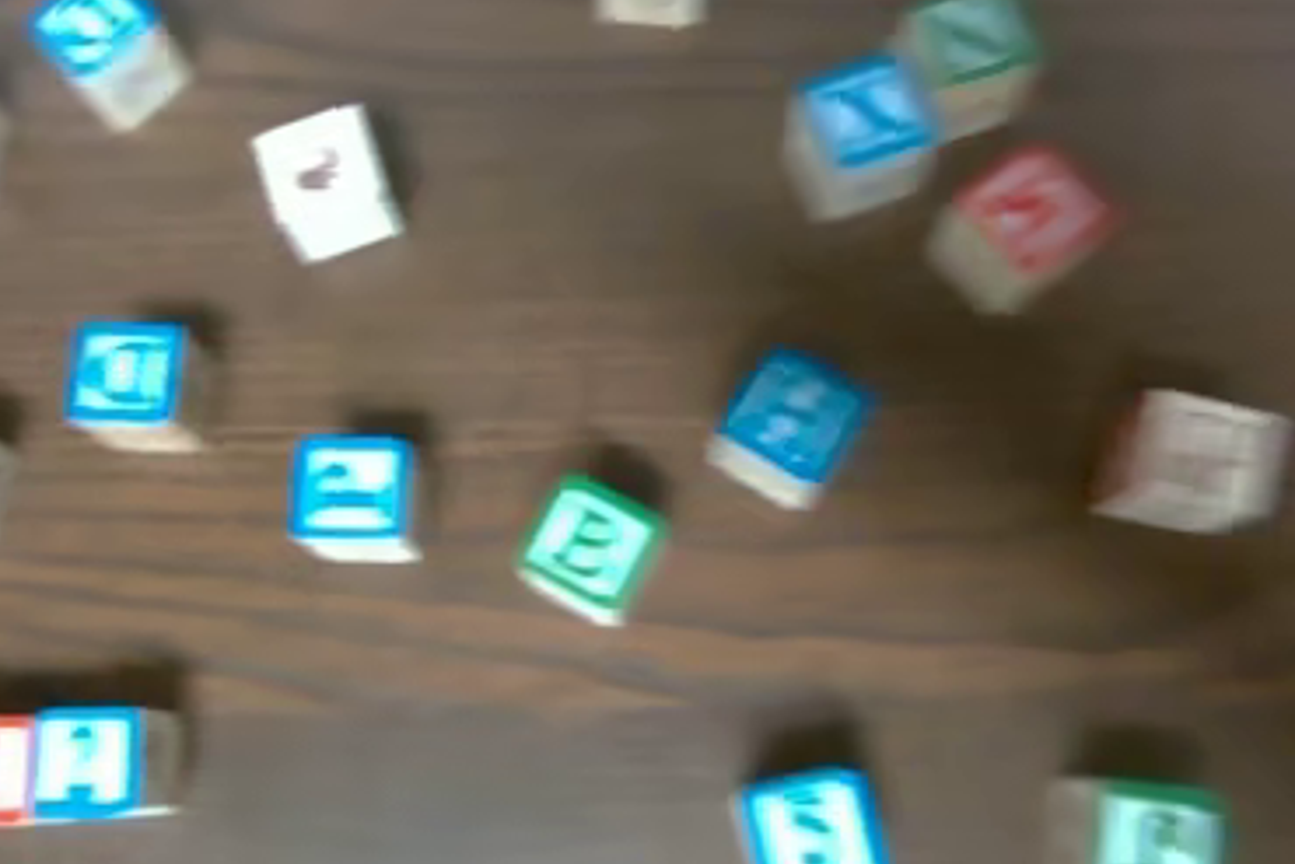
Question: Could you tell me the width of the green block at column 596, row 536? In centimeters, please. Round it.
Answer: ~3cm.

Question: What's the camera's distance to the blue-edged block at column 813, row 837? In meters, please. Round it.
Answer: ~0.29m.

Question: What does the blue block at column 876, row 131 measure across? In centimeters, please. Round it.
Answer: ~3cm.

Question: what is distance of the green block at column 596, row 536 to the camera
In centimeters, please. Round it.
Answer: ~31cm.

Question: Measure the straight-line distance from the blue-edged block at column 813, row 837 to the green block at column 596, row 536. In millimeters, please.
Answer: ~98mm.

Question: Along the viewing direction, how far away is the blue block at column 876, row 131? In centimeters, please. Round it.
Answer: ~32cm.

